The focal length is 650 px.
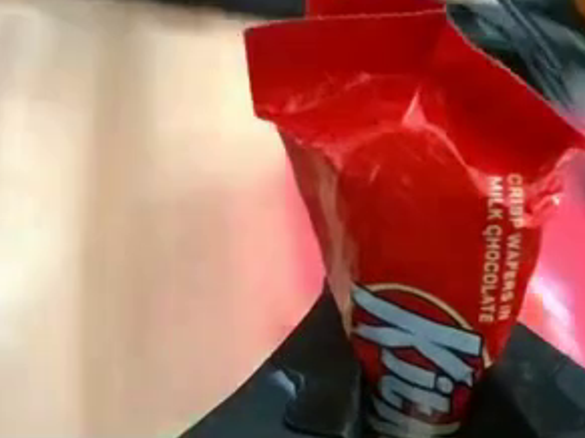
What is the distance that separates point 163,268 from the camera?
13.19 inches

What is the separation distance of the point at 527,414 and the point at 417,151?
0.095 ft

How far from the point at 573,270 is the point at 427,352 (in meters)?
0.38

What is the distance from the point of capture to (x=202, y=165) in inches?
15.47

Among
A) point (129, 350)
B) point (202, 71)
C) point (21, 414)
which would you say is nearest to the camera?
point (21, 414)

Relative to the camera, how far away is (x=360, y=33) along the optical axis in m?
0.08

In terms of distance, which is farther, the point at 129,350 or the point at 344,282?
the point at 129,350

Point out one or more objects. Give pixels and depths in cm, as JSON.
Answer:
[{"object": "red candy", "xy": [415, 187], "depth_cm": 6.7}]

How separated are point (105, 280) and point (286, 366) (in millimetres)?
263

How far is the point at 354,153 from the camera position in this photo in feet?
0.23

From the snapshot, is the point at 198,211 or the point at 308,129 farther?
the point at 198,211

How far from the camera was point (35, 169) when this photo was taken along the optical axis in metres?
0.36

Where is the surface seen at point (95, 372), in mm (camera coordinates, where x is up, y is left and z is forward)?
(-65, 83, 289)

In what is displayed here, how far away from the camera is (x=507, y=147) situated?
2.88 inches

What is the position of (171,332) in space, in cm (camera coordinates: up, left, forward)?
(-5.2, 5.5, 31.2)

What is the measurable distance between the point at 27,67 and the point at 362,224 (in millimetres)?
393

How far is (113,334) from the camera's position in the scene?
30.3 centimetres

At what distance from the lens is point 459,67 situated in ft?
0.26
